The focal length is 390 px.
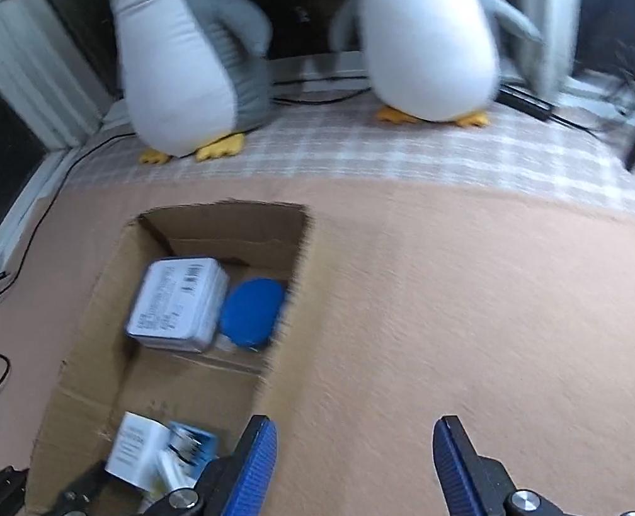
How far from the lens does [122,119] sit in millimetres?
586

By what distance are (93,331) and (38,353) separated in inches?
6.65

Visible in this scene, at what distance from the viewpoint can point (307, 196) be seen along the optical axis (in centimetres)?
33.4

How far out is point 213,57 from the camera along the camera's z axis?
1.144 ft

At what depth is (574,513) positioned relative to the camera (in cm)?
14.6

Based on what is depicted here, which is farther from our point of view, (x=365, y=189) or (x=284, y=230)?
(x=365, y=189)

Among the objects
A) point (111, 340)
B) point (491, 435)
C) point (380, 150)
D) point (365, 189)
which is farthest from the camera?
point (380, 150)

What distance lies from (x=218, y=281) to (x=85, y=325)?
0.359 ft

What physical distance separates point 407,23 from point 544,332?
256 millimetres

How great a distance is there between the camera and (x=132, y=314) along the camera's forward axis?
11.57 inches

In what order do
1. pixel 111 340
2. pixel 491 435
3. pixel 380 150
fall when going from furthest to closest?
pixel 380 150 → pixel 111 340 → pixel 491 435

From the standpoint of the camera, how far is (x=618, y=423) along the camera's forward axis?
164 millimetres

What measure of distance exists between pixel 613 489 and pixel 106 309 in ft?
1.211

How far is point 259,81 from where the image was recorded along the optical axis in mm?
392

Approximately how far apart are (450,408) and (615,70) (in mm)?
404

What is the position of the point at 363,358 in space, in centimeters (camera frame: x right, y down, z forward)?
(2.9, 6.3, 23.8)

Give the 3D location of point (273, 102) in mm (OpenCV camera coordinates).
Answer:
(-56, -192, 450)

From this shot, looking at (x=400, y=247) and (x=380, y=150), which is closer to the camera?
(x=400, y=247)

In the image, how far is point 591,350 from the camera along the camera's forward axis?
0.195m

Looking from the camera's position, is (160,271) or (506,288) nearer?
(506,288)

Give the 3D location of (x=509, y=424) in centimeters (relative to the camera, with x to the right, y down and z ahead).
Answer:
(11.0, 9.3, 18.8)

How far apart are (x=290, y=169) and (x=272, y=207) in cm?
13.4

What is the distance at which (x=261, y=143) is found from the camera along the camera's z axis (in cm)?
40.7
